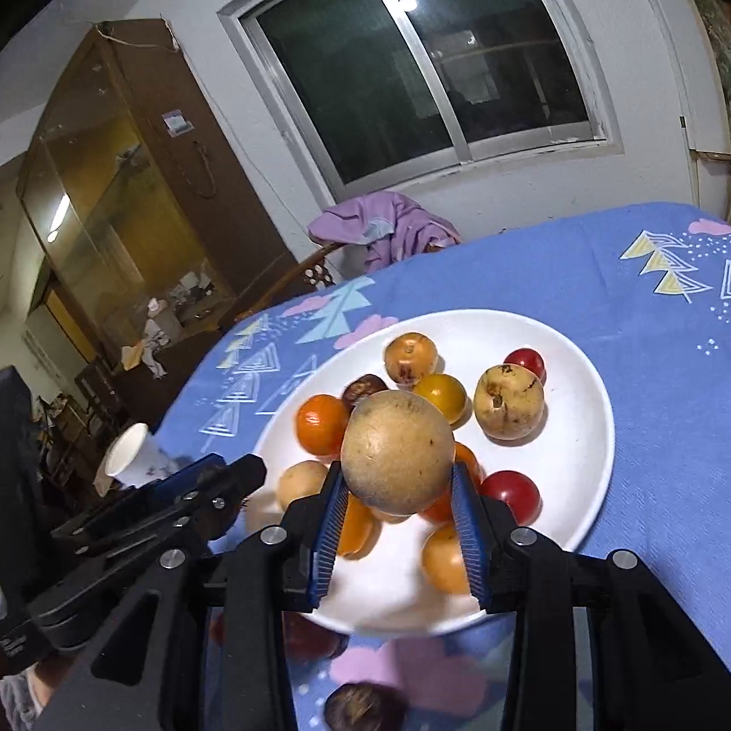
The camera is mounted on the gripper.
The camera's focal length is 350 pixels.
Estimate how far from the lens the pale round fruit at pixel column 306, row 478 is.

Roughly 0.216 meters

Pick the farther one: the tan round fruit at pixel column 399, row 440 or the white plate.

The white plate

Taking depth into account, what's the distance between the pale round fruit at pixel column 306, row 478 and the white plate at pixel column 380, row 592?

Roughly 0.088 meters

